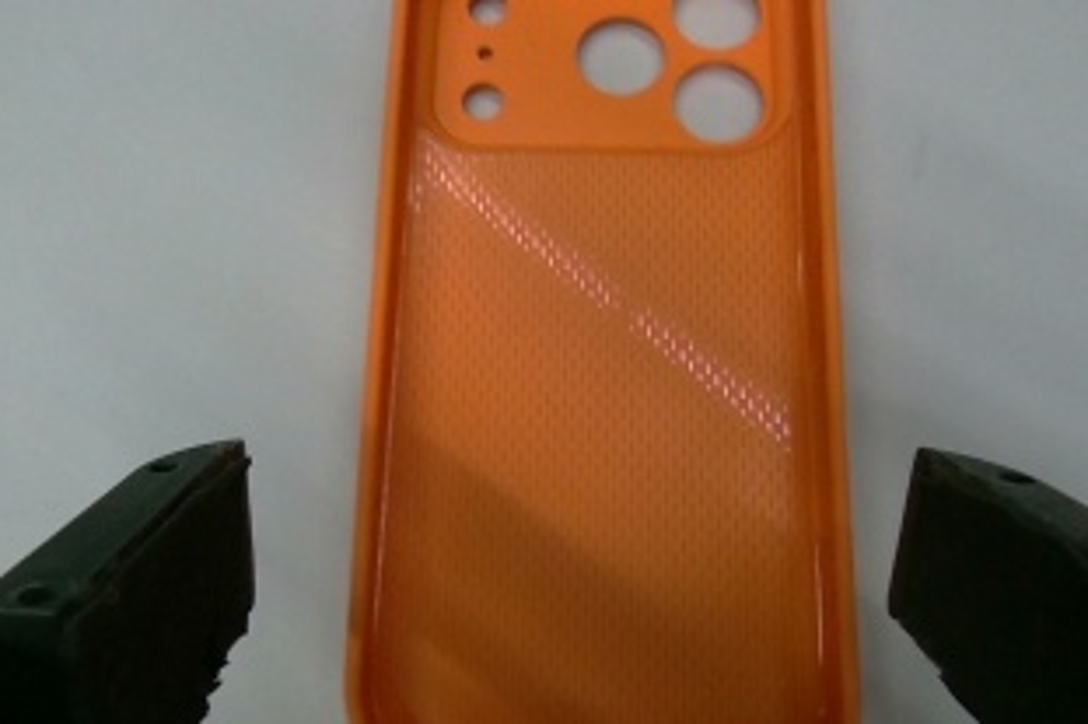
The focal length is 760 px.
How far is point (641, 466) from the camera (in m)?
0.123
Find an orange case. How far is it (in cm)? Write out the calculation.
Location: (603, 638)
Opposite edges: (365, 403), (841, 403)
Span in pixels = 841 - 365 = 476 px
Actual span: about 7.6 cm
Depth = focal length * actual span / span in pixels = 760 * 7.6 / 476 = 12.1 cm
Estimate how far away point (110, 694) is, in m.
0.061
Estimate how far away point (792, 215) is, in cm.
13.1
